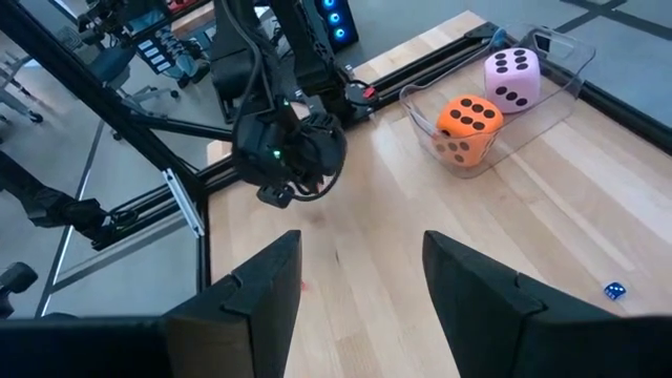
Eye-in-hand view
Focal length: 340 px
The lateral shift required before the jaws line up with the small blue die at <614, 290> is 0.31 m right.
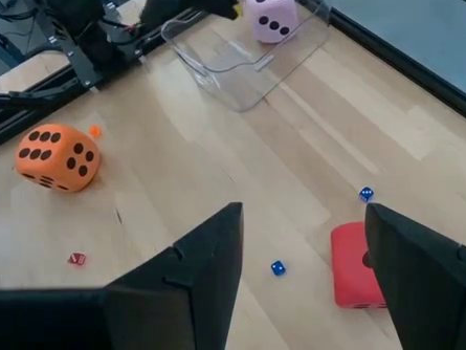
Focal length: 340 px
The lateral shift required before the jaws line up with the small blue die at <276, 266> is 0.01 m left.
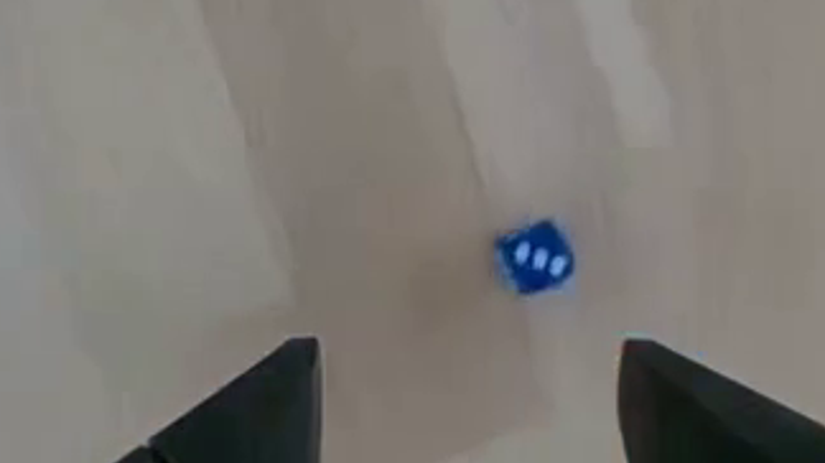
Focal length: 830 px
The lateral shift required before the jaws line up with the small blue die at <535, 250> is 0.02 m right.
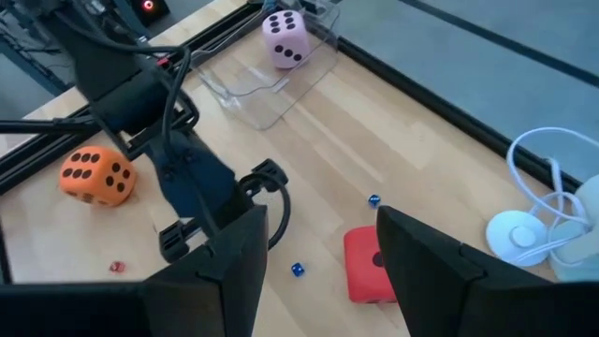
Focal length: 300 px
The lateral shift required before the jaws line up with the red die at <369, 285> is 0.07 m right.
